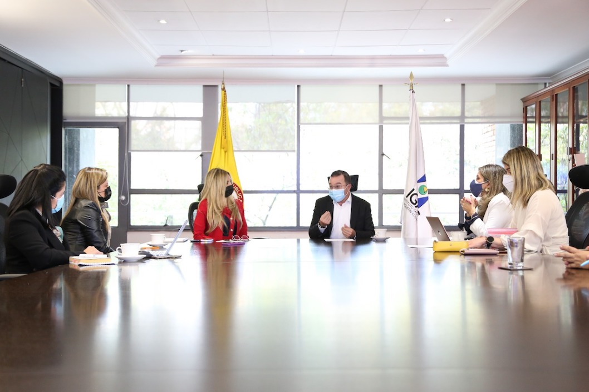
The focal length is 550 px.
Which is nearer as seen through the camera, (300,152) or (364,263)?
(364,263)

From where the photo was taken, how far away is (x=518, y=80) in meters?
7.68

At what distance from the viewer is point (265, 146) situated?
774 cm

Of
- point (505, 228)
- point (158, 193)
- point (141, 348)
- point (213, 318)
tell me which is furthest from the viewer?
point (158, 193)

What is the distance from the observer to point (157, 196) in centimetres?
781

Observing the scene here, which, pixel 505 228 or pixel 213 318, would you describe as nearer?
pixel 213 318

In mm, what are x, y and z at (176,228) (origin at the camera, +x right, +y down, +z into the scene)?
(-1647, 452, 7711)

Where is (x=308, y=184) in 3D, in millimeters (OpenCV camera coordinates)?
(195, -167, 7863)

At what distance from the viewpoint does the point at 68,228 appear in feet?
12.3

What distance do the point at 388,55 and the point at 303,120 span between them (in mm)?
1518

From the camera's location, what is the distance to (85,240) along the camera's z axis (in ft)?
12.4

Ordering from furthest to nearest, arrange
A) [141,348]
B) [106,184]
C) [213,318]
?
[106,184], [213,318], [141,348]

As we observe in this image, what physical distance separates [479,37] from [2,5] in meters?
4.60

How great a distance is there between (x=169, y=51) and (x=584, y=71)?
15.4 feet

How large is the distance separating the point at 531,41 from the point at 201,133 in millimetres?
4334

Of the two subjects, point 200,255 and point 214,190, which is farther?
point 214,190

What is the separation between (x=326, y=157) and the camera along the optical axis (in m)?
7.84

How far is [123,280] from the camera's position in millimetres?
2002

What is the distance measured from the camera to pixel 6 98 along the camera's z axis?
6.08 metres

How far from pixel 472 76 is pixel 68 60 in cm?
526

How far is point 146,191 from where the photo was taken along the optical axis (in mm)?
7797

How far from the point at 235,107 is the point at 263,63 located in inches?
39.0

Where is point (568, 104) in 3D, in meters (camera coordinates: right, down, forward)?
(3.13, -1.05, 6.30)
